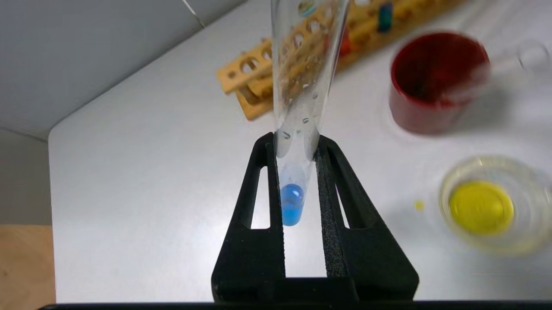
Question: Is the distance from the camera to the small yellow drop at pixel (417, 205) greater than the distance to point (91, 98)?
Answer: No.

